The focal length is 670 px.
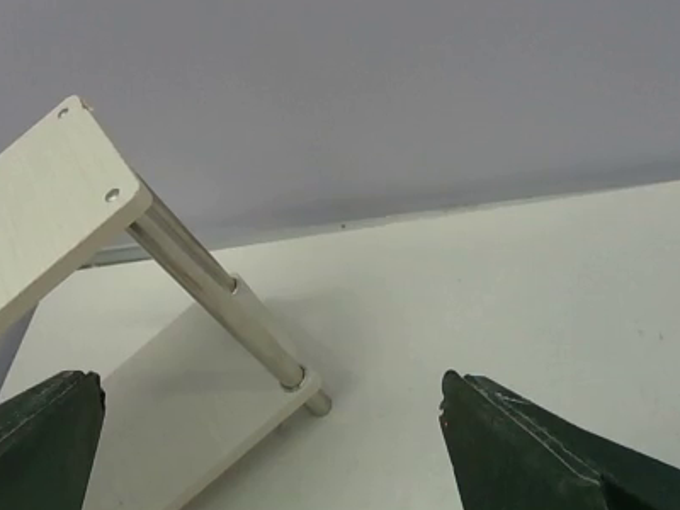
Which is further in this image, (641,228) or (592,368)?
(641,228)

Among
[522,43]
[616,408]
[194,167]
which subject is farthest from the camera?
[194,167]

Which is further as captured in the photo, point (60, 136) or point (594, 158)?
point (594, 158)

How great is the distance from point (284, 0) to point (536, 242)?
34.4 cm

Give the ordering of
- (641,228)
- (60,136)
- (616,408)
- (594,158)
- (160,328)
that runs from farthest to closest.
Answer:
(160,328), (594,158), (641,228), (616,408), (60,136)

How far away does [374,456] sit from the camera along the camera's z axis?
2.078ft

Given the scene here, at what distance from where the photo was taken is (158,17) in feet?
2.125

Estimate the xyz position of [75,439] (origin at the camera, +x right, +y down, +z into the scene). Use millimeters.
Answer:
(-41, 29, 101)

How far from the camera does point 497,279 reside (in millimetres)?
694

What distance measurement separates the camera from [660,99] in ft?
2.130

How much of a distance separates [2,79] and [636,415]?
74.7 centimetres

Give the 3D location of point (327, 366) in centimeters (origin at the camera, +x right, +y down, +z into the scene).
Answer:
(-1.5, 11.8, 71.3)

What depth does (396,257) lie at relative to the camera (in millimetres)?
762

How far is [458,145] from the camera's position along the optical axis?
737 mm

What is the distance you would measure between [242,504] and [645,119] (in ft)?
1.778

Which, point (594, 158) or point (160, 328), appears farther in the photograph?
point (160, 328)

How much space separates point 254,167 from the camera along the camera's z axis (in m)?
0.818

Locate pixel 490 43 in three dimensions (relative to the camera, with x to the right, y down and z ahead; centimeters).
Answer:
(13.5, -19.2, 62.1)

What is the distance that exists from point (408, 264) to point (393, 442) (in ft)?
0.666

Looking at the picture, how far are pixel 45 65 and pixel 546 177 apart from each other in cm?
57.2

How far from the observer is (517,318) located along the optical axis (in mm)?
662

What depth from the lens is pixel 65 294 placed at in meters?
0.965

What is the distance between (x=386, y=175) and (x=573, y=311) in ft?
0.868
